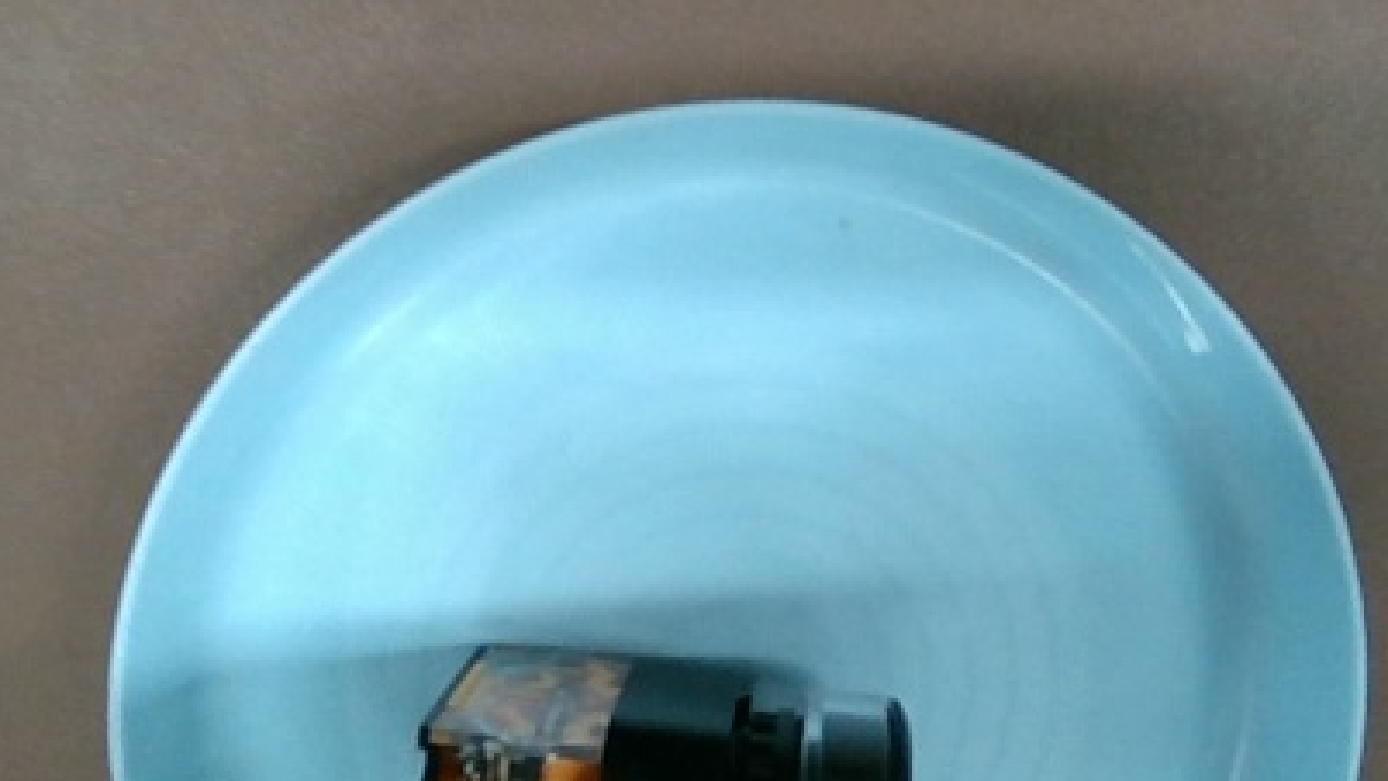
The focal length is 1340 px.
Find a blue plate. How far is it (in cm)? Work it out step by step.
Position in the image: (820, 388)
Endpoints: (119, 642), (1362, 642)
Apparent size = 1362 - 119 = 1243 px
Actual size ≈ 18.6 cm
Distance = focal length * actual size / apparent size = 1340 * 18.6 / 1243 = 20.1 cm
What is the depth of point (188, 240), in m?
0.203
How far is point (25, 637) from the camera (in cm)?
21.1
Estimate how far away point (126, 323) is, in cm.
20.4
